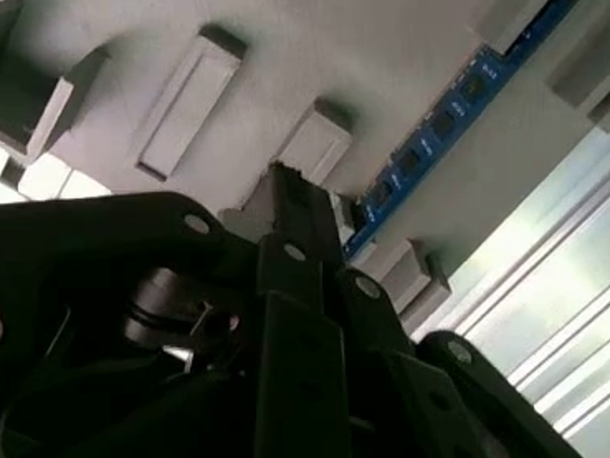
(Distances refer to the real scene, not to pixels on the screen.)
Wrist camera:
1. how far is it the spot at pixel x=362, y=172 to the spot at pixel x=106, y=83
Tell me briefly.
0.101 m or so.
2. camera to the spot at pixel x=128, y=310 distance pls
Tell me briefly.
That's 0.109 m.
3. Could you estimate how far the spot at pixel x=219, y=314 is from the camera? Tell me briefly.
Maybe 0.114 m.
4. Straight-line distance, the spot at pixel x=219, y=314 to the spot at pixel x=128, y=310? Tell me briefly.
Straight line: 0.016 m.
